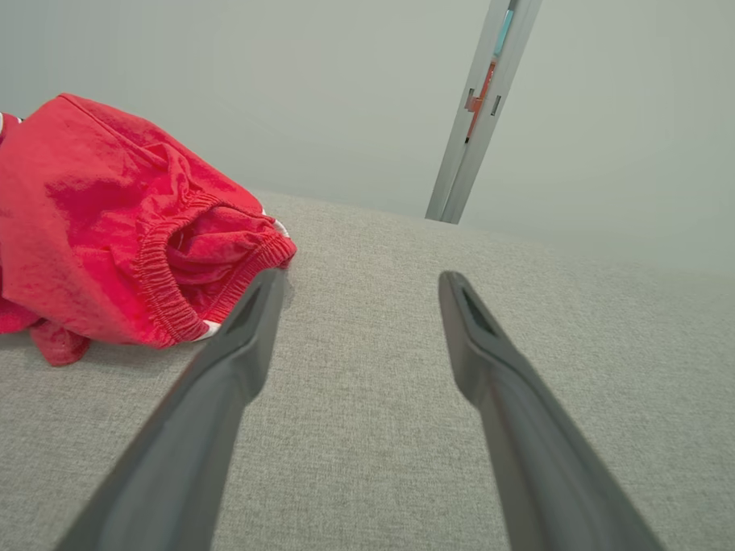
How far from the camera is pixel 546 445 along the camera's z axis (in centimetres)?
6.4

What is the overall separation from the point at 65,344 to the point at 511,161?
75.5cm

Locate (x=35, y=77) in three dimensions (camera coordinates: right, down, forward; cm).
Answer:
(-59.3, -35.4, 64.4)

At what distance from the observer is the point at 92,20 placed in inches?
23.72

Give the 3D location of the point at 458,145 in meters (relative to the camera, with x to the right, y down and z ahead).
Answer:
(0.172, -0.245, 0.742)

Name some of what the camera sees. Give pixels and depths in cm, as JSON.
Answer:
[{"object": "garment", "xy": [74, 209], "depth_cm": 21.3}]

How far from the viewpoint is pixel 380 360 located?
0.878 feet

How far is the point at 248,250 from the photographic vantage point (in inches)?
10.10

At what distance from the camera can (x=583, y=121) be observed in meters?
0.724

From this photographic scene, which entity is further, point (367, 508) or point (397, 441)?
point (397, 441)

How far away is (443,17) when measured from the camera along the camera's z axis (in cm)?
62.6

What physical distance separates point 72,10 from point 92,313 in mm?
695

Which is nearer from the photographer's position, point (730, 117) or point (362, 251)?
point (362, 251)

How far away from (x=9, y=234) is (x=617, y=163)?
0.904 m

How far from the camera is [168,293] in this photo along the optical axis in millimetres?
215

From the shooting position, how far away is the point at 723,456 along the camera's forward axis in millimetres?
264

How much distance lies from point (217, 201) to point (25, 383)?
0.487 feet

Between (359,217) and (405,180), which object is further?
(405,180)
